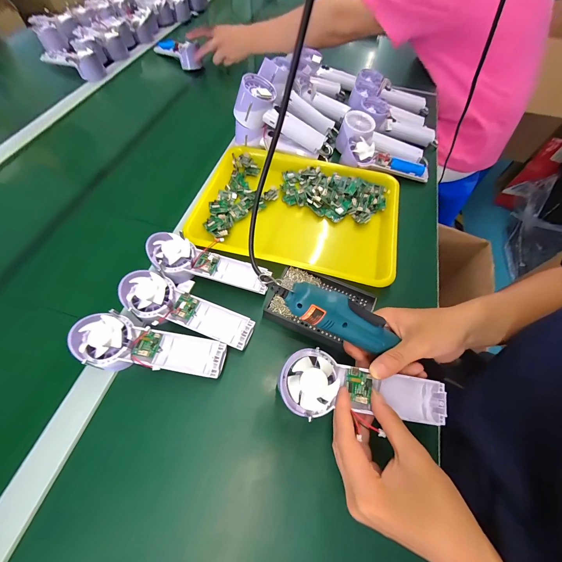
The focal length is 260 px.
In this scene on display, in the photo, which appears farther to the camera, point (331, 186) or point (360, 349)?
point (331, 186)

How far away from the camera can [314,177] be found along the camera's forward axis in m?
0.493

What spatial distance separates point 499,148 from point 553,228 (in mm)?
539

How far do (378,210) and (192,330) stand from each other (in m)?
0.372

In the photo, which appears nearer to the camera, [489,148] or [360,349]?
[360,349]

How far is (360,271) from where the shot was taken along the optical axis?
15.61 inches

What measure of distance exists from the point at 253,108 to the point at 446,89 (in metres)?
0.575

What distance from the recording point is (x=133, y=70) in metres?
0.725

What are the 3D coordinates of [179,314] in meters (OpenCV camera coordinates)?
(-0.133, 0.044, 0.343)

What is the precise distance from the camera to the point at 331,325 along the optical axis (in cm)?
27.0

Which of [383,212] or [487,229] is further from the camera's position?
[487,229]

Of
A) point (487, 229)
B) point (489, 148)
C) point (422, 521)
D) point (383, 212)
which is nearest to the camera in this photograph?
point (422, 521)

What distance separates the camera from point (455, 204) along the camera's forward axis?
3.375 ft

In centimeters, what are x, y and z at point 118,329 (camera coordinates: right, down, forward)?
(-19.7, 5.9, 32.0)

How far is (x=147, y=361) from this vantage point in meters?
0.309

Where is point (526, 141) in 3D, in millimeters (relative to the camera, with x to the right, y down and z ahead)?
(1036, -590, 1113)

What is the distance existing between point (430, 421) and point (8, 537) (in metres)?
0.444

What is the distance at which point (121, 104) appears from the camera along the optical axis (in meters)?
0.750

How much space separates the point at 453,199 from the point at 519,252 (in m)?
0.535

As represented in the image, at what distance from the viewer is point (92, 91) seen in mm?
657

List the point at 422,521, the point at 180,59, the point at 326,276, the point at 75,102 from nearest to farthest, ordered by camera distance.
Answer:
the point at 422,521
the point at 326,276
the point at 75,102
the point at 180,59

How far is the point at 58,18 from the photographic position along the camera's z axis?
728 mm

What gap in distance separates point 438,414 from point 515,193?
5.316 feet
